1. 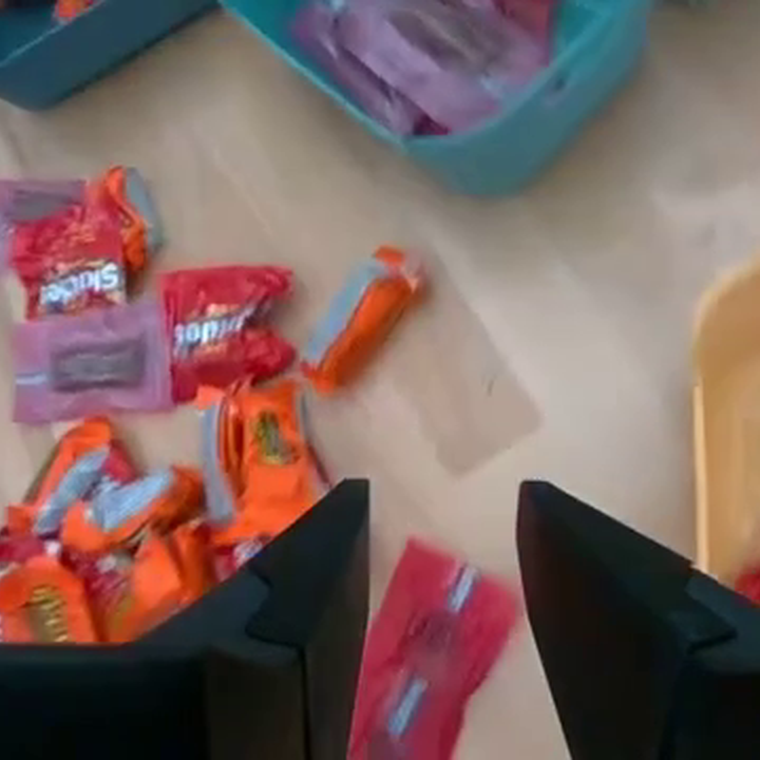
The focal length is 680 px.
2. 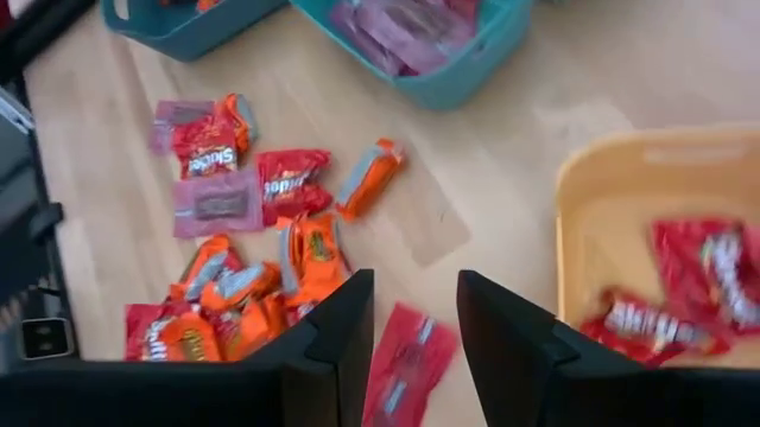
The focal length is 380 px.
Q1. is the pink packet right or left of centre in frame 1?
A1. Left

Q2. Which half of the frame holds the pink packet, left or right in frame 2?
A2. Left

